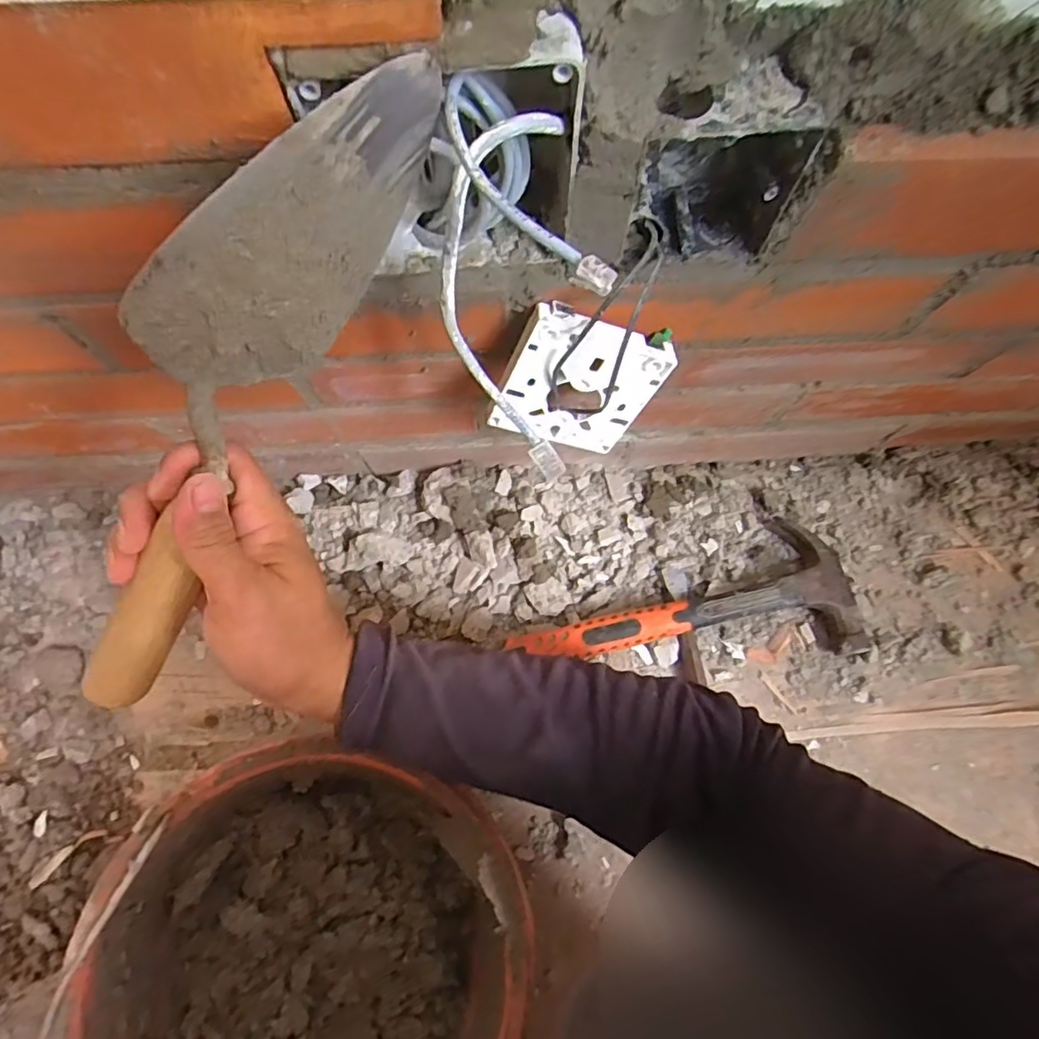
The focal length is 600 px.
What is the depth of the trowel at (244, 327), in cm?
25.9
